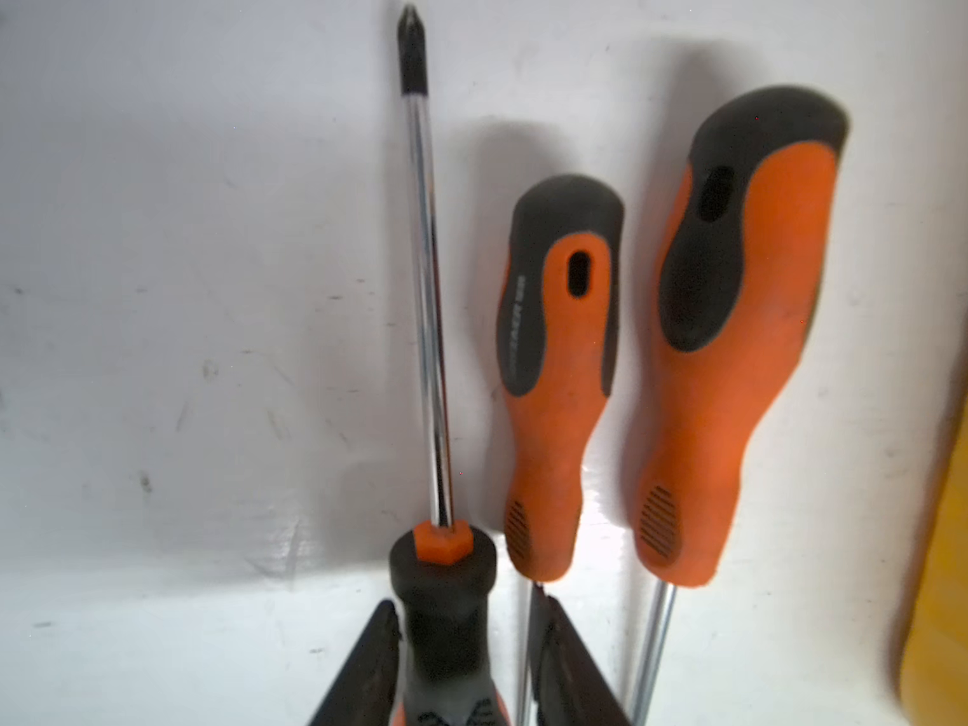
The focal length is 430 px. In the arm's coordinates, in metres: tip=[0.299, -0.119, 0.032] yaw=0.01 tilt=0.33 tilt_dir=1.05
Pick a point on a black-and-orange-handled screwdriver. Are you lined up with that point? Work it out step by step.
Black-and-orange-handled screwdriver: at (444, 634)
Spot straight below the gripper: (465, 616)
Gap right in the picture ≈ -0.005 m
Gap up in the picture ≈ 0.000 m
Picture right, in the arm's axes = (cos(yaw), sin(yaw)) = (cos(0.01), sin(0.01)) = (1.000, 0.010)
Picture up, in the arm's axes = (-sin(yaw), cos(yaw)) = (-0.010, 1.000)
Move = gap right × picture right + gap up × picture up = -0.005 × (1.000, 0.010) + 0.000 × (-0.010, 1.000) = (-0.005, 0.000) m
New position = tip + move = (0.299, -0.119) + (-0.005, 0.000) = (0.294, -0.119) m
Distance to move = √((-0.005)² + 0.000²) = 0.005 m
Lined up (within 0.02 m)? 0.005 < 0.02, so yes
